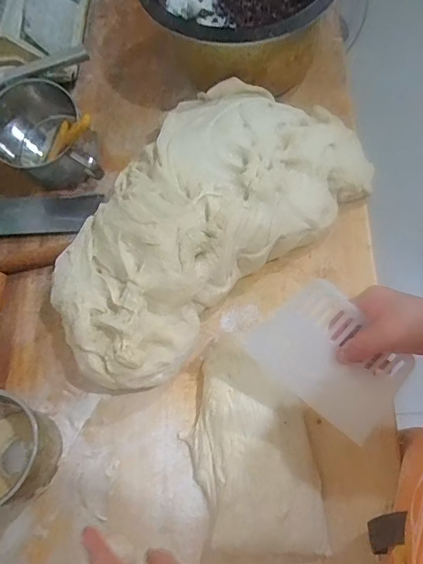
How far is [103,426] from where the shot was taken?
22.36 inches

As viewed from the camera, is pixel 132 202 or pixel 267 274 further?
pixel 267 274

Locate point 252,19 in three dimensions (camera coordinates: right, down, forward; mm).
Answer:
(80, -434, 767)

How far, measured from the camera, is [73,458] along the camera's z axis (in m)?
0.553

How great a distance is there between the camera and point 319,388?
0.444m

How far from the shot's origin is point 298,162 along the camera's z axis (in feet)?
2.055

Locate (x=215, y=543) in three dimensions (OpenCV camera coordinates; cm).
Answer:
(0.6, 29.3, 44.8)

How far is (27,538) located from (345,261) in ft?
1.803

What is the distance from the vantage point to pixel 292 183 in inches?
23.80

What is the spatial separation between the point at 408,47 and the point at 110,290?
1519 mm

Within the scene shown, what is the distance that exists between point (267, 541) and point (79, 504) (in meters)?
0.237

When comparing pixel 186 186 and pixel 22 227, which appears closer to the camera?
pixel 186 186

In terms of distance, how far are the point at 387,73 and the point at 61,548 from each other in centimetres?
179.1

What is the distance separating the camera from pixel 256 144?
0.612 meters

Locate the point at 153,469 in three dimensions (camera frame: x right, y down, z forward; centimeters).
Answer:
(-6.9, 23.7, 52.9)

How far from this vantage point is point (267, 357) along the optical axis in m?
0.458

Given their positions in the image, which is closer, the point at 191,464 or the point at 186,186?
the point at 191,464

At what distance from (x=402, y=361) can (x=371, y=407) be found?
64 mm

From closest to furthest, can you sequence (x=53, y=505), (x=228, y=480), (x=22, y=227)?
(x=228, y=480) < (x=53, y=505) < (x=22, y=227)

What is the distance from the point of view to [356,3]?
131.6 cm

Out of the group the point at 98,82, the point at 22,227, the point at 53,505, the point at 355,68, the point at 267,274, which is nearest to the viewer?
the point at 53,505

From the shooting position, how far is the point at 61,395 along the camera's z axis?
0.596m

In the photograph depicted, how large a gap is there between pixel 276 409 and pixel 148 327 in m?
0.187
